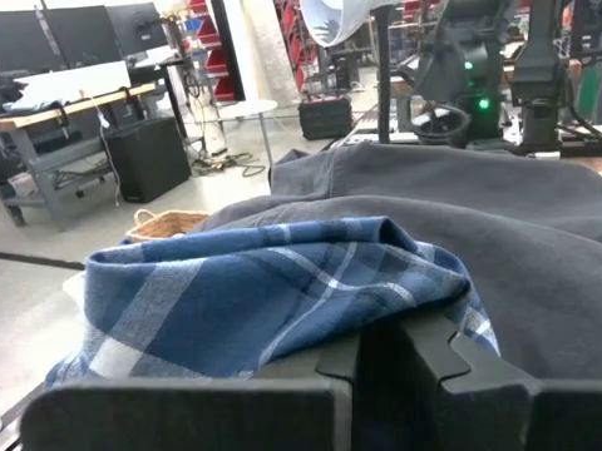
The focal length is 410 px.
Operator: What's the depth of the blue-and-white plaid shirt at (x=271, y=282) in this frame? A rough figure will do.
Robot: About 9cm from the camera.
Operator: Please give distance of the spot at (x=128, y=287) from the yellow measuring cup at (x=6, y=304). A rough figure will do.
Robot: I don't see the yellow measuring cup anywhere in the frame.
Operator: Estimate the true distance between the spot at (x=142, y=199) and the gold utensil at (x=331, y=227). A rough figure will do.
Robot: I can't find the gold utensil in this picture.
